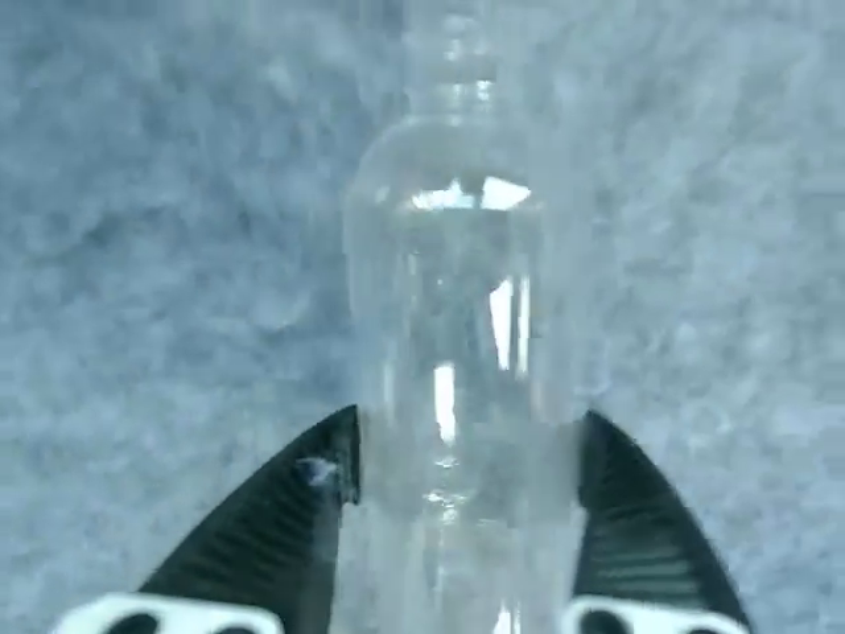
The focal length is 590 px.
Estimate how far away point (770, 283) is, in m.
0.122
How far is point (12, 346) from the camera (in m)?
0.126
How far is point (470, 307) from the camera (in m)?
0.122
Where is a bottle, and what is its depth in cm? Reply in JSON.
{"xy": [462, 260], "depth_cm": 12.0}
